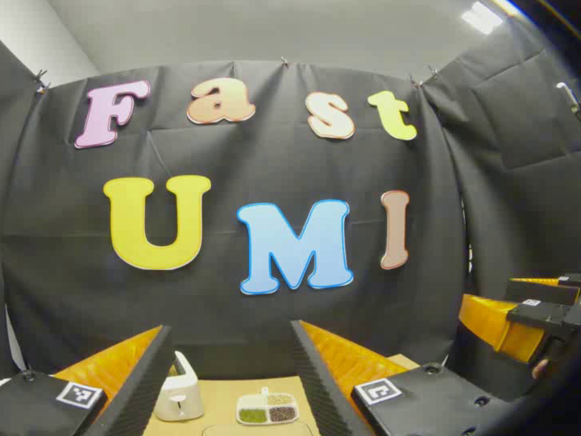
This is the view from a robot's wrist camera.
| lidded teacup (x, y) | Lidded teacup not found |
| depth of the spot at <263, 396> | 60.9 cm |
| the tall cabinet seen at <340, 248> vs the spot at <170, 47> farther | Tall cabinet not found |
